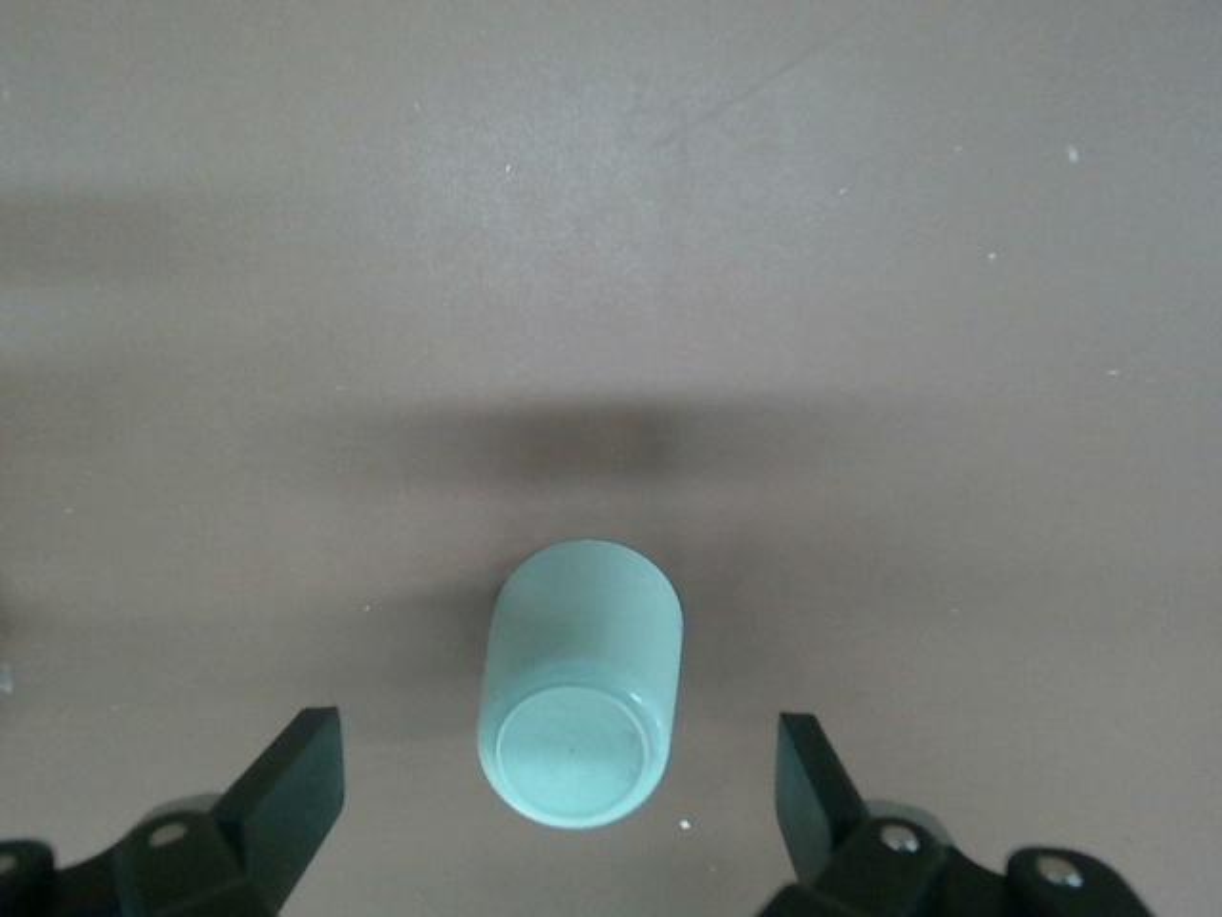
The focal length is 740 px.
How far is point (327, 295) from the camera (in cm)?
26.6
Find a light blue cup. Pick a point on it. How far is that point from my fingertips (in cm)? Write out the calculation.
Where the fingertips would meet: pixel (567, 730), depth ~ 16.4 cm
Light blue cup: pixel (587, 619), depth ~ 23.1 cm
Forward = object depth - fingertip depth = 23.1 - 16.4 = 6.7 cm
Right of the fingertips ~ 0.2 cm
Down from the fingertips ~ -1.0 cm
Total distance = sqrt(forward**2 + right**2 + down**2) = sqrt(6.7**2 + 0.2**2 + (-1.0)**2) = 6.8 cm
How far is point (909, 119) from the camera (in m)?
0.253
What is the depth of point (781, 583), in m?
0.289
